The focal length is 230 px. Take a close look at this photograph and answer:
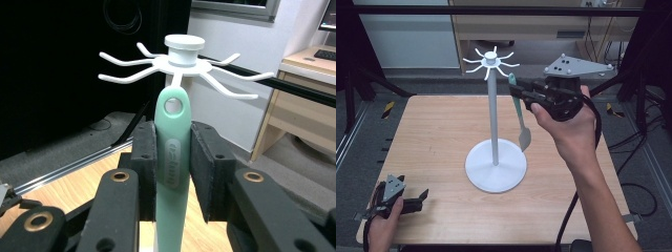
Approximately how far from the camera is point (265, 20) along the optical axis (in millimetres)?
1301

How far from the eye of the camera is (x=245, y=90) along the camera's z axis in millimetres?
1521

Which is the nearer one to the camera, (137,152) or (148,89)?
(137,152)

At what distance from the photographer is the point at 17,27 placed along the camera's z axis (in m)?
1.051

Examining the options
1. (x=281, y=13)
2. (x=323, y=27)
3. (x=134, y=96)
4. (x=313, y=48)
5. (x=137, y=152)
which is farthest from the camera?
(x=134, y=96)

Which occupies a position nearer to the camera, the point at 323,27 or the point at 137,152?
the point at 137,152

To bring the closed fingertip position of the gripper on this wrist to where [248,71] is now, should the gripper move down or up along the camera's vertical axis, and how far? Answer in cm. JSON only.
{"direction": "up", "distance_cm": 27.4}

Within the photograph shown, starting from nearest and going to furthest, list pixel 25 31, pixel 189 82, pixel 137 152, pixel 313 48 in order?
pixel 137 152 → pixel 189 82 → pixel 25 31 → pixel 313 48

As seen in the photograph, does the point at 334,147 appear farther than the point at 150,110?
No

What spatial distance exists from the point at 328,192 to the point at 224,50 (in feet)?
3.673

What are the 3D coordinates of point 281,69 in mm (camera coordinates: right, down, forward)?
(636, -318, 1329)

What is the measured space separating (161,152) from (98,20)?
1.460m

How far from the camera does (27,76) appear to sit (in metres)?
1.194

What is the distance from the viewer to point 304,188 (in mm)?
1511

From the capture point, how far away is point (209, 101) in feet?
5.740

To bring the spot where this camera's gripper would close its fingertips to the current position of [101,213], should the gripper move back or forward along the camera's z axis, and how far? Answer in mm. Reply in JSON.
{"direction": "back", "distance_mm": 59}

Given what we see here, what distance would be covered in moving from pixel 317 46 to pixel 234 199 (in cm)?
191.7

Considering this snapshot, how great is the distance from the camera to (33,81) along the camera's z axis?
123.1 centimetres

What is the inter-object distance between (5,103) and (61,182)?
2.870 ft

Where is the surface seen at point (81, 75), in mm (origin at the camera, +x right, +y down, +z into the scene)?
(-562, -331, 1446)

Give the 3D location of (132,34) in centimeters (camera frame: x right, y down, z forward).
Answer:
(-24.4, -63.6, 156.4)

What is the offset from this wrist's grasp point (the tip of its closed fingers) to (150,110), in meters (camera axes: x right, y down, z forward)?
(-0.134, -0.122, 1.616)

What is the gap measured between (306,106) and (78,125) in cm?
146.6

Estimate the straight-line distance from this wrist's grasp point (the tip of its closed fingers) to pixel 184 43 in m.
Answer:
0.060

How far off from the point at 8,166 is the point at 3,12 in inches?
36.53

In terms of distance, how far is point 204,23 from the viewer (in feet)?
5.165

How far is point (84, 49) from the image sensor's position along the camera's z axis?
54.19 inches
